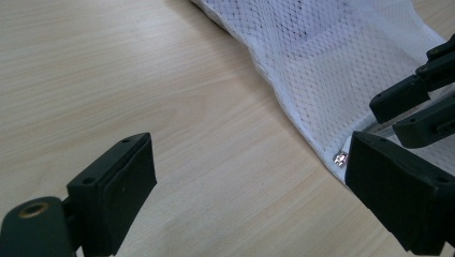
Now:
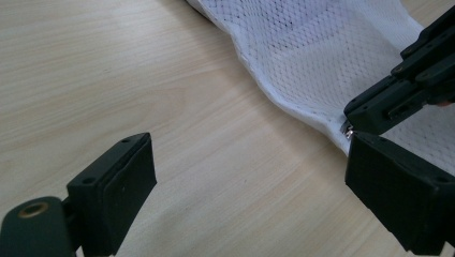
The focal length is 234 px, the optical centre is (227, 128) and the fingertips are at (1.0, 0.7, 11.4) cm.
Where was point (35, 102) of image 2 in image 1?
[71, 108]
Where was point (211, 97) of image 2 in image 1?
[230, 105]
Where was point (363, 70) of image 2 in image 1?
[378, 76]
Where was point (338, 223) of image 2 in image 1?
[353, 226]
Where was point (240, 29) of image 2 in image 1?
[258, 40]
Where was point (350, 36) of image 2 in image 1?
[363, 45]
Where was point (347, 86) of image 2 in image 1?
[362, 93]
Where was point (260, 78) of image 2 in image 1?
[277, 86]
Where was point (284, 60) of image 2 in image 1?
[299, 69]
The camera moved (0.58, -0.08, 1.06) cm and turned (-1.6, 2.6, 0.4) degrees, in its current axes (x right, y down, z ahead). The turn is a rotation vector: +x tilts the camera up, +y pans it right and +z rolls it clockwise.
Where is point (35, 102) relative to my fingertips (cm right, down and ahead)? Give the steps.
In image 1: (71, 108)
Lens distortion: small
Without the rotation = (71, 108) rotated by (1.6, -2.6, -0.4) degrees = (55, 102)
Parallax in x = 55 - 35 = 20 px
Pixels from centre = 55 - 227 = -172 px
Depth = (focal length × move right - pixels from centre × move ahead) / parallax = (234 × 0.58 - (-172) × 1.06) / 20 = (135.72 - (-182.32)) / 20 = 318.04 / 20 = 15.9 cm
Right of the camera ≈ -13.2 cm
Down from the camera ≈ -1.8 cm
From the fingertips = (right, down, depth) - fingertips = (-13.2, -1.8, 15.9) - (1.0, 0.7, 11.4) = (-14.2, -2.5, 4.5) cm
Would the fingertips close on that exact spot? no
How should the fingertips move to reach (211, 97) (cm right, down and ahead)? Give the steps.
In image 1: (230, 105)
Lens distortion: small
Without the rotation = (230, 105) rotated by (1.6, -2.6, -0.4) degrees = (219, 98)
Parallax in x = 219 - 211 = 8 px, too small to triangulate
Depth by eye ≈ 19.9 cm
Right of the camera = (x - centre x) × depth / focal length = (211 - 227) × 19.9 / 234 = -1.4 cm
Down from the camera = (y - centre y) × depth / focal length = (97 - 128) × 19.9 / 234 = -2.6 cm
From the fingertips = (right, down, depth) - fingertips = (-1.4, -2.6, 19.9) - (1.0, 0.7, 11.4) = (-2.4, -3.3, 8.5) cm
Would the fingertips close on that exact spot? no
